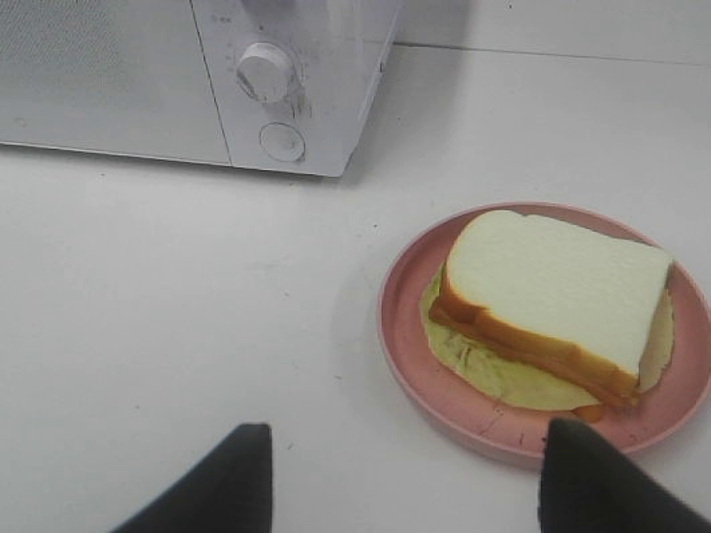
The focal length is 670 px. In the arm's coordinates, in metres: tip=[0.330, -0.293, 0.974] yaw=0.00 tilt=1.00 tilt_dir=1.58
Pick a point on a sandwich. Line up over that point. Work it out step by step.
Sandwich: at (555, 303)
Where the gripper would land: below the picture
Error right in the picture: about 0.092 m
Error up in the picture: about 0.186 m
Picture right, in the arm's axes = (cos(yaw), sin(yaw)) = (cos(0.00), sin(0.00)) = (1.000, 0.000)
Picture up, in the arm's axes = (-sin(yaw), cos(yaw)) = (0.000, 1.000)
Move = error right * picture right + error up * picture up = 0.092 * (1.000, 0.000) + 0.186 * (0.000, 1.000) = (0.092, 0.186) m
Target = tip + move = (0.330, -0.293) + (0.092, 0.186) = (0.422, -0.107) m
Length of the move = sqrt(0.092^2 + 0.186^2) = 0.208 m
Lined up already (within 0.02 m)? 0.208 >= 0.02, so no
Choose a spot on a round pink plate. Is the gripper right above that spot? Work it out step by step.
Round pink plate: at (407, 351)
Where the gripper would land: below the picture
Error right in the picture: about 0.006 m
Error up in the picture: about 0.176 m
Picture right, in the arm's axes = (cos(yaw), sin(yaw)) = (cos(0.00), sin(0.00)) = (1.000, 0.000)
Picture up, in the arm's axes = (-sin(yaw), cos(yaw)) = (0.000, 1.000)
Move = error right * picture right + error up * picture up = 0.006 * (1.000, 0.000) + 0.176 * (0.000, 1.000) = (0.006, 0.176) m
Target = tip + move = (0.330, -0.293) + (0.006, 0.176) = (0.336, -0.117) m
Length of the move = sqrt(0.006^2 + 0.176^2) = 0.176 m
Lined up (within 0.02 m)? 0.176 >= 0.02, so no
